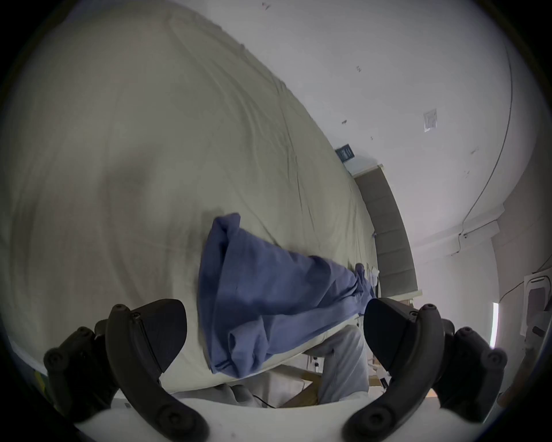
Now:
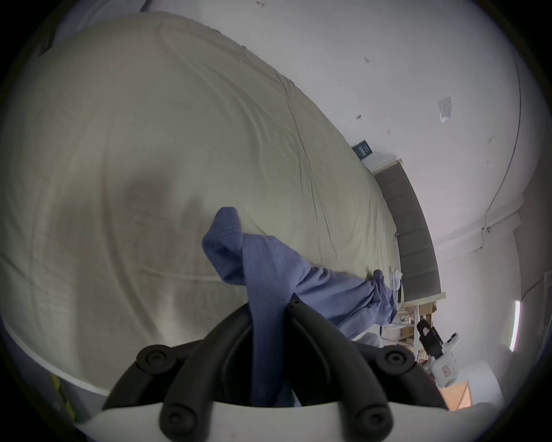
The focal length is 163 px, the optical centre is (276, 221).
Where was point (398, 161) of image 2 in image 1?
[378, 166]
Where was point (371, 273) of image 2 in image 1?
[352, 266]
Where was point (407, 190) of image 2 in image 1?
[386, 194]
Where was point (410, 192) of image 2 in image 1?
[388, 196]
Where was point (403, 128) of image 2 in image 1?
[389, 134]
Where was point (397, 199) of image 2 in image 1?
[375, 201]
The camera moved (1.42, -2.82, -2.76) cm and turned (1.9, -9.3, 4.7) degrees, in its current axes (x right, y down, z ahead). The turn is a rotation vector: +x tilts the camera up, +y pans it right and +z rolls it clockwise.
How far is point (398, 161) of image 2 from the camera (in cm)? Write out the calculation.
Same point in image 1: (378, 166)
Lens distortion: too large to triangulate
Estimated depth ≈ 119.6 cm
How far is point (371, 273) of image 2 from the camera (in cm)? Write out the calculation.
Same point in image 1: (352, 266)
Lens distortion: too large to triangulate
Estimated depth ≈ 48.7 cm
